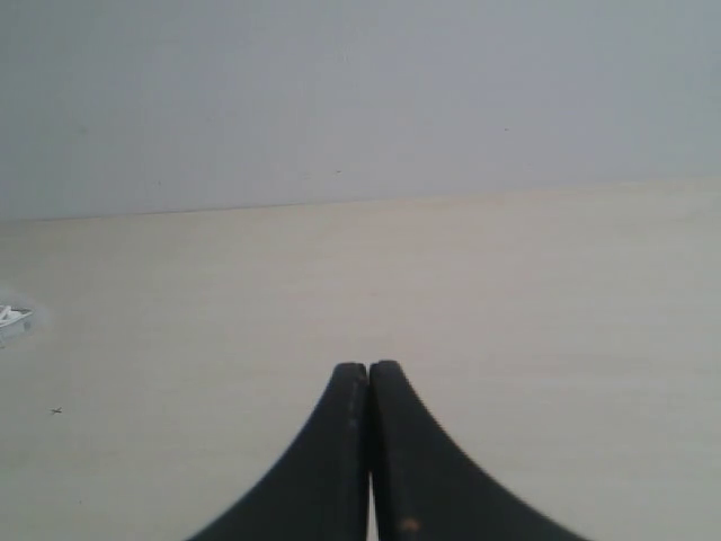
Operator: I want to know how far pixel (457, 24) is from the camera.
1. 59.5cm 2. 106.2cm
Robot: 1
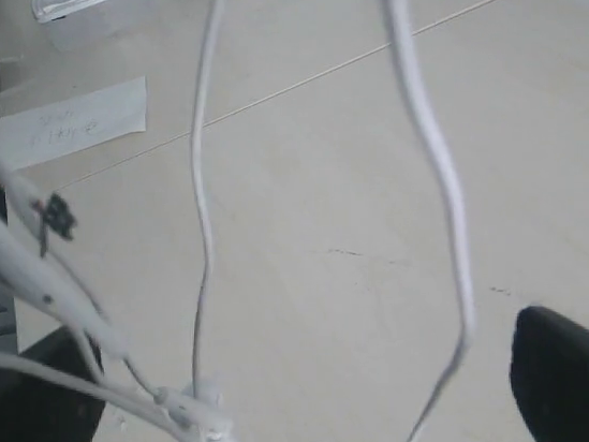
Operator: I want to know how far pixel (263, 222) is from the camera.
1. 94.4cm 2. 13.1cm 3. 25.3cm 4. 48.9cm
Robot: 4
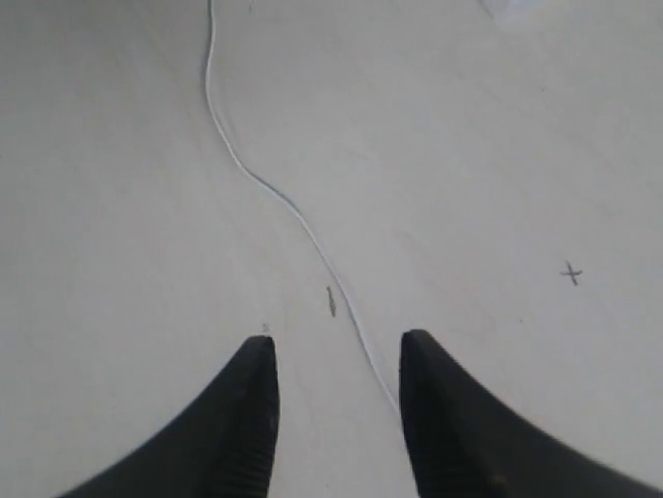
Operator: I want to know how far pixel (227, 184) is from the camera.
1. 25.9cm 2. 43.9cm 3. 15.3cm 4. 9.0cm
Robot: 1
